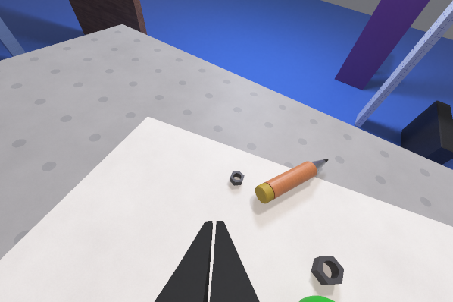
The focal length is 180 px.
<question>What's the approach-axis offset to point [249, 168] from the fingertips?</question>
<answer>Still 0.091 m.</answer>
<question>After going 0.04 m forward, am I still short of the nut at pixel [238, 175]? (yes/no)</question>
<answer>yes</answer>
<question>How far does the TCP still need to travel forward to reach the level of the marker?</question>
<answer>0.062 m forward.</answer>
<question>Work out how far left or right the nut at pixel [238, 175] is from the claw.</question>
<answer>For the nut at pixel [238, 175]: 0.019 m to the right.</answer>
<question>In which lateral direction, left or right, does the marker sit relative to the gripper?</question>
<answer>Right, as far as I can tell.</answer>
